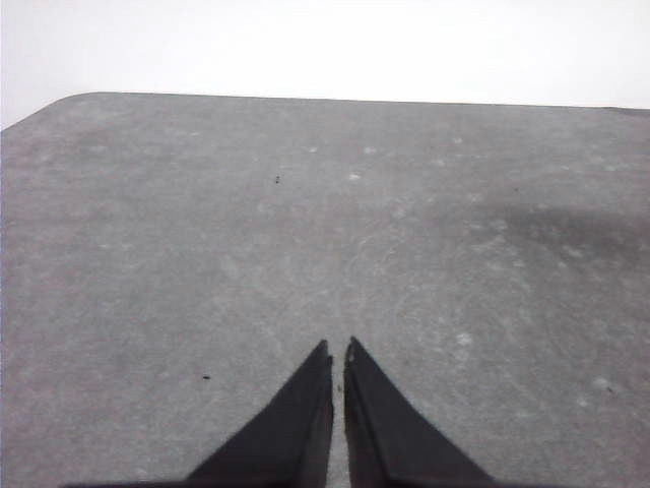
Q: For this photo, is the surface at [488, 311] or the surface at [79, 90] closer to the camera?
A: surface at [488, 311]
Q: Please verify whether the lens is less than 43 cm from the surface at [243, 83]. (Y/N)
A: N.
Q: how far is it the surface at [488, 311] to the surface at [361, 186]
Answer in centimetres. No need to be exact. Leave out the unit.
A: 20
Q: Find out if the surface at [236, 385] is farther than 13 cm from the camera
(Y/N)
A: Y.
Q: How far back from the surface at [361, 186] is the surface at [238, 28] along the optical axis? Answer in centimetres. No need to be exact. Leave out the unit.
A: 18
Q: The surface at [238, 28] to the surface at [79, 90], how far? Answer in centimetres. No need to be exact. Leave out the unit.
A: 26
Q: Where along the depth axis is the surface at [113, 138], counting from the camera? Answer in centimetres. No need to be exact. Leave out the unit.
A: 55
